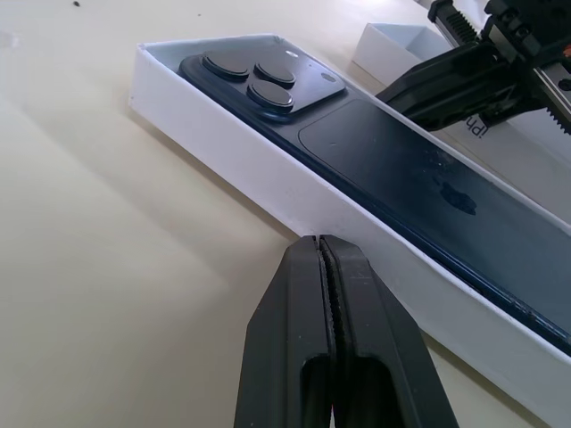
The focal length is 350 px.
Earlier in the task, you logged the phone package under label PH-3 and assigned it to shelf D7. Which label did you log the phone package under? PH-3
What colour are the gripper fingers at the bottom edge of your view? Black
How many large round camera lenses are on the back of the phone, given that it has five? Not five; it has three.
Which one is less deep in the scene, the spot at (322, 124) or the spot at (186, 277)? The spot at (186, 277).
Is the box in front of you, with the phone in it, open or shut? Open
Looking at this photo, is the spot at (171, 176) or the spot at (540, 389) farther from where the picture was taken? The spot at (171, 176).
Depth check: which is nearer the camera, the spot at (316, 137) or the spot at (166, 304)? The spot at (166, 304).
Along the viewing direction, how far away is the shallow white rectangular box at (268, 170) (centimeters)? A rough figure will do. Around 10 centimetres.
